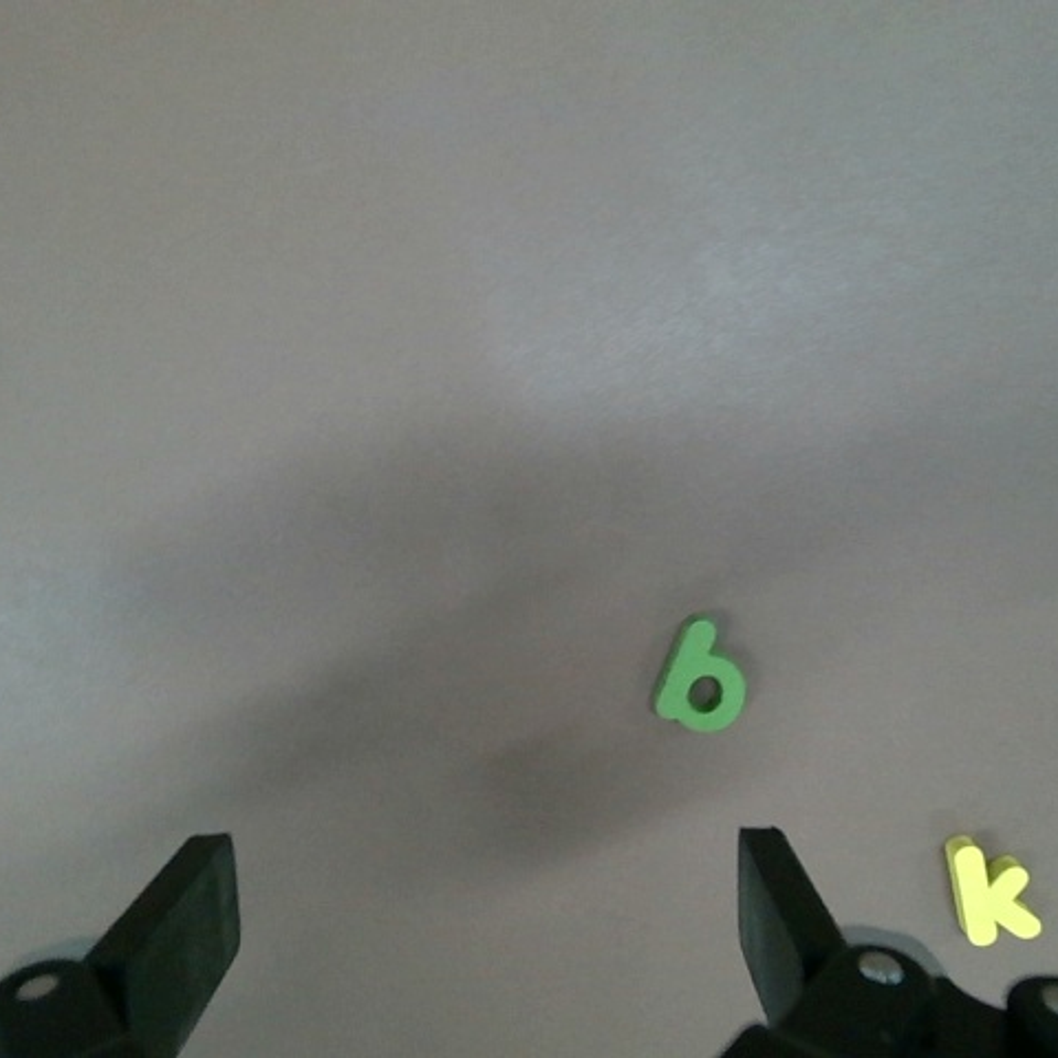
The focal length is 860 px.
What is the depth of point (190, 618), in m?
0.268
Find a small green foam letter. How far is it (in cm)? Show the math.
Pixel: (704, 684)
Edge pixels: (668, 662), (743, 690)
Span in the image = sqrt((743 - 668)**2 + (690 - 662)**2) = 80 px
True span ~ 2.4 cm
Distance = focal length * true span / span in the image = 860 * 2.4 / 80 = 25.8 cm
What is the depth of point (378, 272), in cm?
24.9
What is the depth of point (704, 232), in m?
0.242
